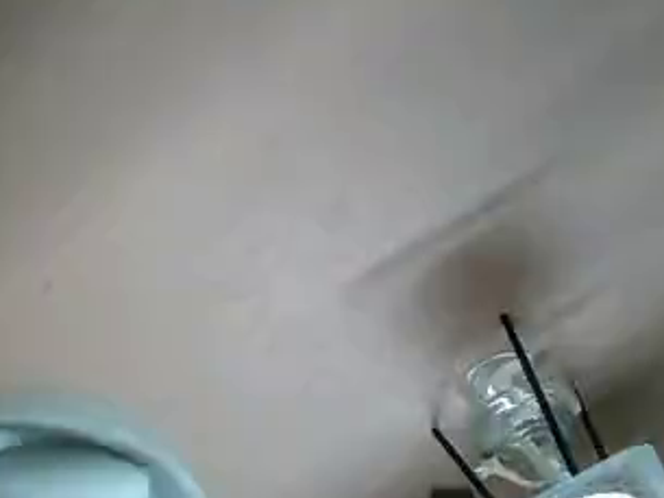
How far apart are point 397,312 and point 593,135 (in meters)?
0.16

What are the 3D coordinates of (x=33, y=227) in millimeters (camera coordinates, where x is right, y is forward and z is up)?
(-168, 460, 12)

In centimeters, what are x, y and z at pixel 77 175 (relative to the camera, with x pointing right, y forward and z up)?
(-13.9, 44.8, 4.0)

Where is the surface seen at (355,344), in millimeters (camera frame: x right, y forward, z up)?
(15, 570, -63)

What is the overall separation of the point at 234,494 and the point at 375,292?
7.96 inches

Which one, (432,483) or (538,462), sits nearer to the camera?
(538,462)

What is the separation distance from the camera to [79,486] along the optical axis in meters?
0.14

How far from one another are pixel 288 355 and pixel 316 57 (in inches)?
8.22

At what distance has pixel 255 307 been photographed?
53.2 cm

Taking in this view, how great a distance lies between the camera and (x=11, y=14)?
1.283 ft

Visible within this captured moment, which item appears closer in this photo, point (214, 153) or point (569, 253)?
point (214, 153)

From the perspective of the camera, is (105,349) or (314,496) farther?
(314,496)

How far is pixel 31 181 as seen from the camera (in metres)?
0.44

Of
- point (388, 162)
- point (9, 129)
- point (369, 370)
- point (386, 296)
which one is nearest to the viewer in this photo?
point (9, 129)

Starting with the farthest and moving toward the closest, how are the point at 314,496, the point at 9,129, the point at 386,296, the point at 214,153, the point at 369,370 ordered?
the point at 314,496, the point at 369,370, the point at 386,296, the point at 214,153, the point at 9,129

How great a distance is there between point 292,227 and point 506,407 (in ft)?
0.72

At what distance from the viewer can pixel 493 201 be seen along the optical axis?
529mm

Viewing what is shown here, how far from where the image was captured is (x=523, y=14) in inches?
18.20

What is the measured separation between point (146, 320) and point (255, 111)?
153 mm

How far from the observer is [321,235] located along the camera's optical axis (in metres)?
0.51

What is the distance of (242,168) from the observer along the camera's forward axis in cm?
47.1

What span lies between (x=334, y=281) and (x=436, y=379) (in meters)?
0.12

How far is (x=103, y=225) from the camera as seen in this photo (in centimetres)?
47.0
